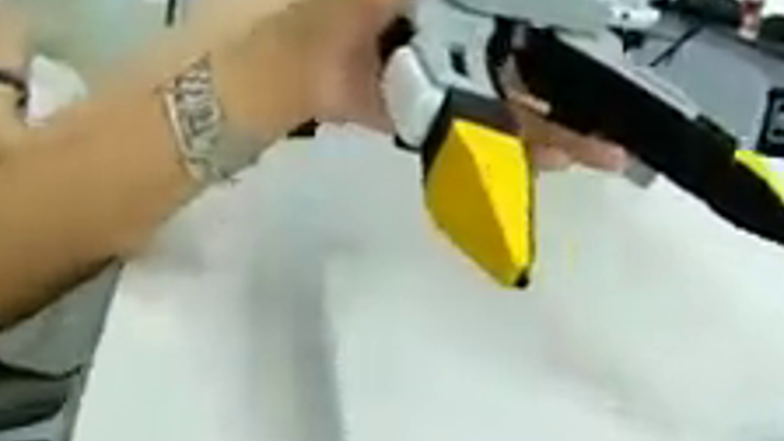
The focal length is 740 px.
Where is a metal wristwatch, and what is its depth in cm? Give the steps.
Location: (215, 148)
Endpoints: (175, 75), (233, 176)
Span in pixels = √((233 − 175)² + (176 − 75)²) = 116 px
Actual span ≈ 5.4 cm
Distance from the camera = focal length × actual span ÷ span in pixels = 740 × 5.4 ÷ 116 = 34.4 cm
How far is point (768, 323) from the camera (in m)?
0.383
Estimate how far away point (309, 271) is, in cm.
37.8
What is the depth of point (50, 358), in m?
0.652
